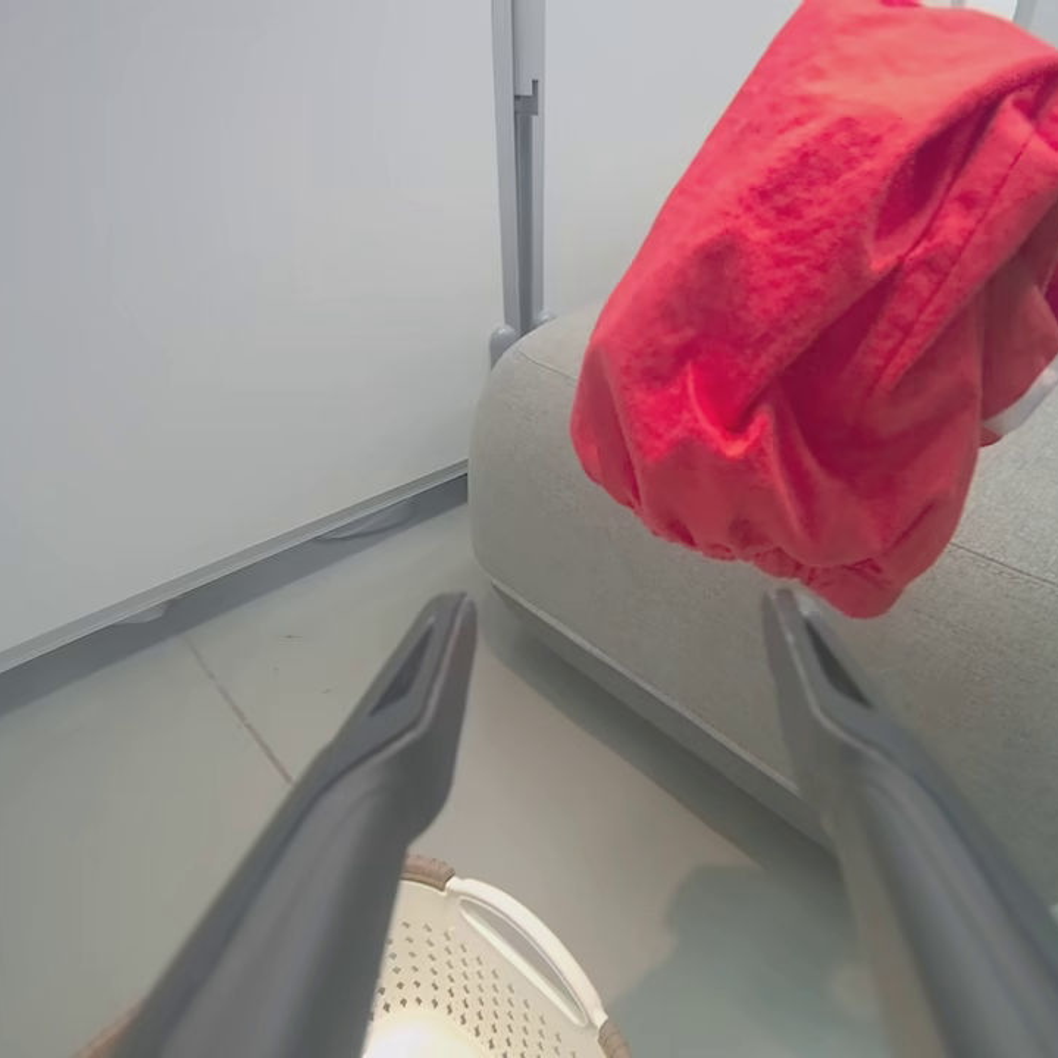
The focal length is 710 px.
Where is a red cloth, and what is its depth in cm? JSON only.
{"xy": [876, 254], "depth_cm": 14.0}
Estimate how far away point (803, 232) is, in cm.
13.8
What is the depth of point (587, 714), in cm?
65.0
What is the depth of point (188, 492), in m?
0.65
